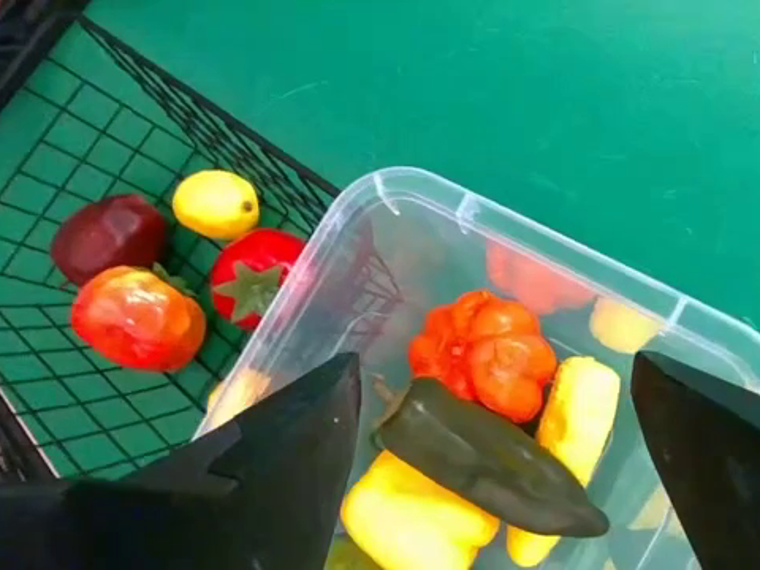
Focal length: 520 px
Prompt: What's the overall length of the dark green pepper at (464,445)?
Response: 108 millimetres

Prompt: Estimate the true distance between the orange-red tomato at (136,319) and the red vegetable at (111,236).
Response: 82 millimetres

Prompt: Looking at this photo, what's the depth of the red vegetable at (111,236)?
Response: 353 millimetres

